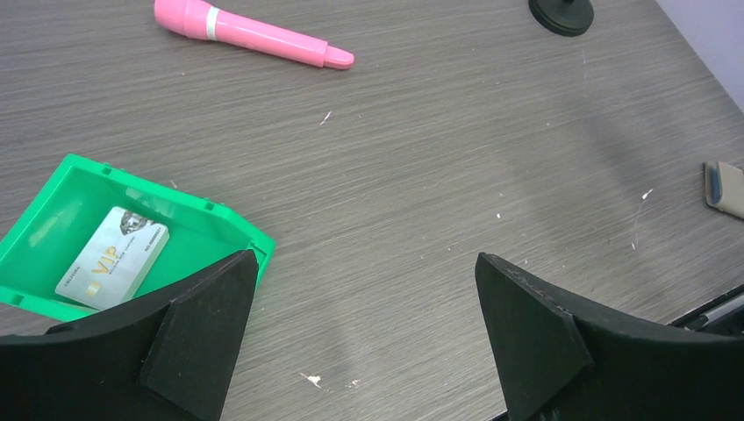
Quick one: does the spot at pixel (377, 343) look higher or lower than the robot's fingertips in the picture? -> lower
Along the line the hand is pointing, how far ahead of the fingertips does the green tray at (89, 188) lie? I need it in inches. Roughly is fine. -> approx. 6 in
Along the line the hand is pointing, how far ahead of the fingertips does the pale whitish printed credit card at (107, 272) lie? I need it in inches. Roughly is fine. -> approx. 4 in
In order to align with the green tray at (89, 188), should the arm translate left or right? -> left
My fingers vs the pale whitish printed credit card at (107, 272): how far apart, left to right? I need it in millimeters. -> 235 mm left
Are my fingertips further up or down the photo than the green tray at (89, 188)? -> down
